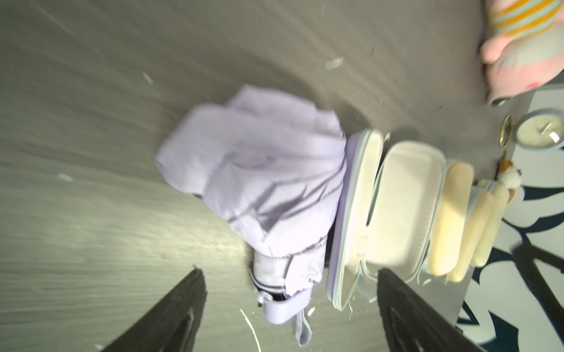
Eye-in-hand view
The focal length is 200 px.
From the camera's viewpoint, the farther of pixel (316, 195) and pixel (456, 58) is pixel (456, 58).
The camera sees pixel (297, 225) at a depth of 5.6 in.
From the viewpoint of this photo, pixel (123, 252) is 5.4 in away.
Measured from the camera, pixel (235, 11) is 5.7 in away.
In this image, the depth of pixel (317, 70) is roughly 7.4 in.
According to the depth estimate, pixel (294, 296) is 6.8 in from the camera.
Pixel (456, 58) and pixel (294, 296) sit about 15.6 in from each other.
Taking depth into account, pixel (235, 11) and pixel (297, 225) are 6.0 in apart.
